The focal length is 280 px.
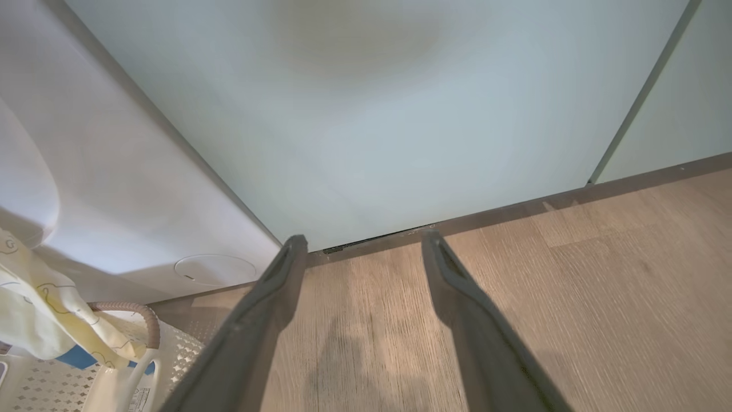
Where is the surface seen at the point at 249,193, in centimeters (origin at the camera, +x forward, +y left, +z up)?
(29.1, 12.0, 1.4)

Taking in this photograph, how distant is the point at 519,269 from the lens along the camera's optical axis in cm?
41.4

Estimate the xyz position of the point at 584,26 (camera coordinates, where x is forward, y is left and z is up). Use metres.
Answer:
(0.201, -0.165, 0.135)

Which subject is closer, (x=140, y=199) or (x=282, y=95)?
(x=282, y=95)

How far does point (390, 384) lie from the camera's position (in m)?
0.36

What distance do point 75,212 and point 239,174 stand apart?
0.18 m

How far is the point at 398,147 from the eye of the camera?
270 mm

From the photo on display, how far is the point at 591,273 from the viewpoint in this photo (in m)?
0.39

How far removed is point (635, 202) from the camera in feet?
1.43

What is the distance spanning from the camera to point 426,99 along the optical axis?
23.3 cm

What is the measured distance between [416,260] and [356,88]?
12.28 inches

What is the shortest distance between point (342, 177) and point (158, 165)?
0.17 meters

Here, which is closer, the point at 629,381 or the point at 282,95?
the point at 282,95

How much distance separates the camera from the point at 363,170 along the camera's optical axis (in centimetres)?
28.8

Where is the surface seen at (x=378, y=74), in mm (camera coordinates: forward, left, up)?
(209, -10, 100)

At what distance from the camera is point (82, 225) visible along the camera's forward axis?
0.961 ft

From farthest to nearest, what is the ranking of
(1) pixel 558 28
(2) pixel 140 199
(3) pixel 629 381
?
(3) pixel 629 381 > (2) pixel 140 199 > (1) pixel 558 28

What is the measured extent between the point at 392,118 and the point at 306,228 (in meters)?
0.18

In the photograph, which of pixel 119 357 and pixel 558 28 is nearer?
pixel 558 28

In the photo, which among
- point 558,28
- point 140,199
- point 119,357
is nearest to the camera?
point 558,28

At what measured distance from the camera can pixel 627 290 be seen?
1.201 ft

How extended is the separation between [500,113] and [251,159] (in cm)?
23.2

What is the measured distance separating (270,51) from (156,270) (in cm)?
36.8
